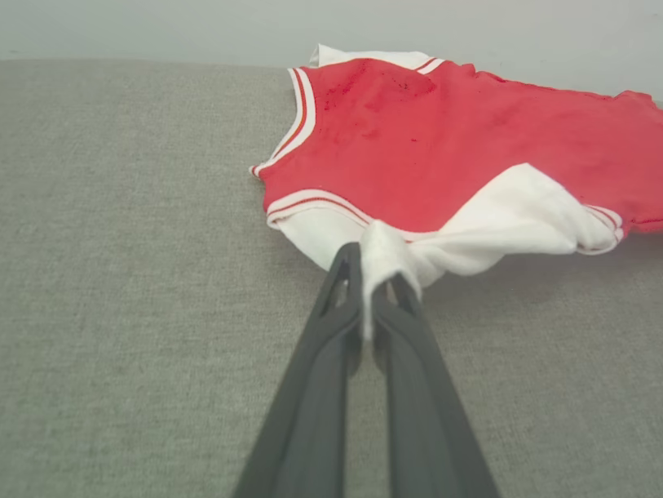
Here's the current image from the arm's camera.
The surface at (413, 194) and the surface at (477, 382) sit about 11.8 cm from each other.
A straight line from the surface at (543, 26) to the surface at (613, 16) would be 11.5 cm long.
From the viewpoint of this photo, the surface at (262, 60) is 56.1 cm away.
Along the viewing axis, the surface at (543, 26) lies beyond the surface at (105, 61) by 15.1 cm.
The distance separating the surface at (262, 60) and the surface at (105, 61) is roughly 22.8 cm.
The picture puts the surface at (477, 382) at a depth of 18.6 cm.
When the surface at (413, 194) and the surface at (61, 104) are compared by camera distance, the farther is the surface at (61, 104).
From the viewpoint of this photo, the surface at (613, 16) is 52.7 cm away.
